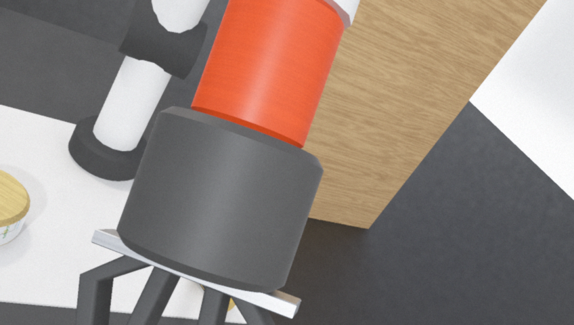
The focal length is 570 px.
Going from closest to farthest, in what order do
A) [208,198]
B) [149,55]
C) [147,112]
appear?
[208,198], [149,55], [147,112]

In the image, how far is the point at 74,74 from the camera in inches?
33.01

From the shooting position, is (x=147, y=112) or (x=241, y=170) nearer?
(x=241, y=170)

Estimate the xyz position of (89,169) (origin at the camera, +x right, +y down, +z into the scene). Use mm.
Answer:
(-232, 8, 667)

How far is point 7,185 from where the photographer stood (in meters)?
0.538

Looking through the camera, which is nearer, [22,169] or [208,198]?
[208,198]

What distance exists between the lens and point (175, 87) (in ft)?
8.263

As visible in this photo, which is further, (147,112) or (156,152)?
(147,112)

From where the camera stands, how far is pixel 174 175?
20.8 centimetres

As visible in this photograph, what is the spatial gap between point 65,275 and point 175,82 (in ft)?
6.855

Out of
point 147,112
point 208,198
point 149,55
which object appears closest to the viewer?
point 208,198

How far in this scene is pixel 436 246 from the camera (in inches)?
103.01

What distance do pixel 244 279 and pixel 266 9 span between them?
103mm

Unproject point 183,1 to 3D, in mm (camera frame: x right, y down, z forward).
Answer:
(-107, -166, 587)

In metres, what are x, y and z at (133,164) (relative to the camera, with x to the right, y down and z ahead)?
(-0.184, 0.003, 0.679)

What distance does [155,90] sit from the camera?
25.46 inches

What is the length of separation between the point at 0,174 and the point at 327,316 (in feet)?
4.534

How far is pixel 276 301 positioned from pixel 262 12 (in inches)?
4.44

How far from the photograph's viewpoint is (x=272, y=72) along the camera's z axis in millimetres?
219

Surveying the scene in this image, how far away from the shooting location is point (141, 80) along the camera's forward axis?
0.633 m

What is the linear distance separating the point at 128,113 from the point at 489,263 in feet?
8.141

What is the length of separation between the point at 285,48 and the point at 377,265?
2.052 meters

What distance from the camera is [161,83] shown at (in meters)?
0.646
